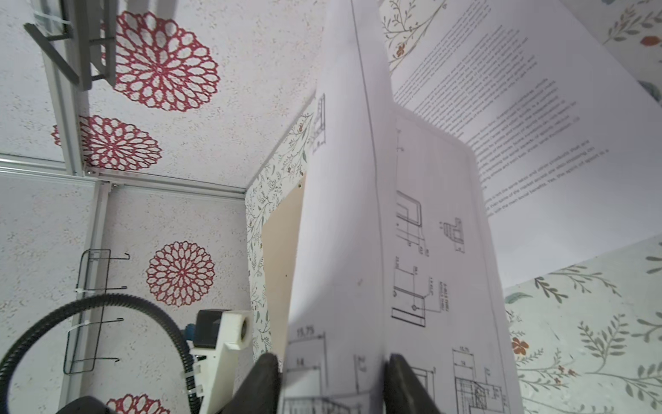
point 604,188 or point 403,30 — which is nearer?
point 604,188

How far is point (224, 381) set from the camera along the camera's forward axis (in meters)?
0.25

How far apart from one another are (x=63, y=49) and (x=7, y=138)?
0.34 metres

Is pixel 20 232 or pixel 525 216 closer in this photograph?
pixel 525 216

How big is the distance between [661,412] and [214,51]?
0.67 meters

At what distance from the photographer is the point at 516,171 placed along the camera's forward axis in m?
0.27

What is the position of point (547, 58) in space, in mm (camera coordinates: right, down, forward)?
(193, -124, 255)

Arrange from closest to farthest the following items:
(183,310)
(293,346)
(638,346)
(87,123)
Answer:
(293,346)
(638,346)
(87,123)
(183,310)

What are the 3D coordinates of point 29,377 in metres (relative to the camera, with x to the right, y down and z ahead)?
(-0.593, 0.315, 0.561)

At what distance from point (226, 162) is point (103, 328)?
47.3cm

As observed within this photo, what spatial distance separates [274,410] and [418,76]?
0.39 metres

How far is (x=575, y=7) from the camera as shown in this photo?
241 millimetres

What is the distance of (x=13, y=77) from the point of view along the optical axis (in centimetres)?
49.7

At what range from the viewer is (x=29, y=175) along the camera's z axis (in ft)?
2.22

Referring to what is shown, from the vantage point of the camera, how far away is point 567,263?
0.757 feet

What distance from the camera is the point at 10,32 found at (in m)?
0.43

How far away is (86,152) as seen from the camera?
0.70 meters

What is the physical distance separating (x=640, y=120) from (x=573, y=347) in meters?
0.17

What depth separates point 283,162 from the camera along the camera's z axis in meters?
0.69

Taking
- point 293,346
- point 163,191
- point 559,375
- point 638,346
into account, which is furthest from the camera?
point 163,191

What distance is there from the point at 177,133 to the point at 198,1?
32.3 centimetres

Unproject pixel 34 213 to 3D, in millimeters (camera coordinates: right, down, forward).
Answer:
(-684, 14, 658)

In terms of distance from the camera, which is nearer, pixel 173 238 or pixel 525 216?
pixel 525 216
